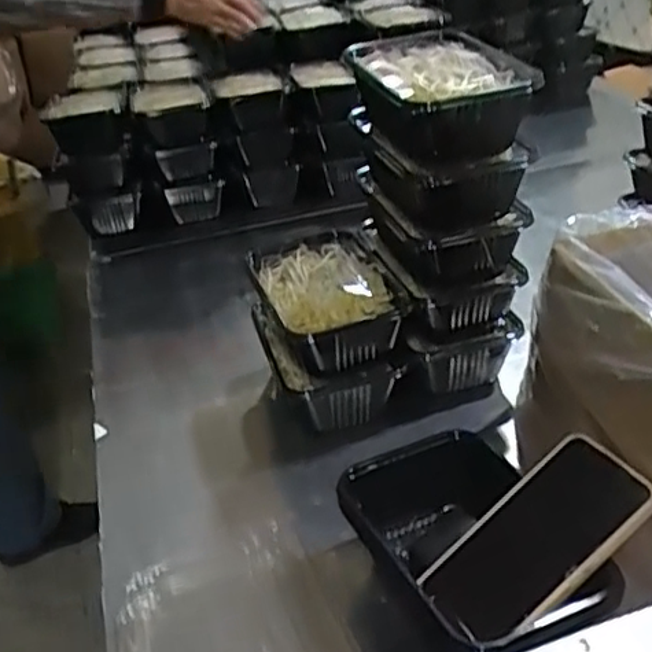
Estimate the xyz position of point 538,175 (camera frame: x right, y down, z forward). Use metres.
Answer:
(0.317, -0.225, 1.142)

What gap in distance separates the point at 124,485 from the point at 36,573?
116.4 centimetres

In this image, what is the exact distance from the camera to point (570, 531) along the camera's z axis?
50.2 centimetres

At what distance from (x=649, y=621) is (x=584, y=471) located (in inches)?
5.22

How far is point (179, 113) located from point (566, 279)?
68.4 centimetres

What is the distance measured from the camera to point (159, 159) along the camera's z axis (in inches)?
43.61

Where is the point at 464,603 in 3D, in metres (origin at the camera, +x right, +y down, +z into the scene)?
(0.090, 0.180, 0.508)

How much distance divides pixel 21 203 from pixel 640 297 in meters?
2.145

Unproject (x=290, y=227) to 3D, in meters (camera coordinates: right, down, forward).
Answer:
(-0.053, -0.148, 1.146)

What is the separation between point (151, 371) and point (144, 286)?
0.279 m

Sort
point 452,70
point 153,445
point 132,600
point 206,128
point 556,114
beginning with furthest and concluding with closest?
point 556,114, point 206,128, point 153,445, point 452,70, point 132,600

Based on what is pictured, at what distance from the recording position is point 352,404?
71.1 cm

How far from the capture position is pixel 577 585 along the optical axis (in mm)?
475

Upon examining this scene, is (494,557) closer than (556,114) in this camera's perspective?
Yes

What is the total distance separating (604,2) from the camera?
8.396 feet

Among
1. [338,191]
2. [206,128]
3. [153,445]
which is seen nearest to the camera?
[153,445]

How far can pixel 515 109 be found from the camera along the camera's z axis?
2.012 ft

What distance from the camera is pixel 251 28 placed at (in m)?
1.186

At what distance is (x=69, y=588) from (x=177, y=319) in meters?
0.943

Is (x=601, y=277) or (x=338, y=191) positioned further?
(x=338, y=191)

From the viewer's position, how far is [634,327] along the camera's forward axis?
0.480m

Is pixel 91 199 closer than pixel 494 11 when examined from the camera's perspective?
Yes

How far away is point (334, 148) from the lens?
114.2cm
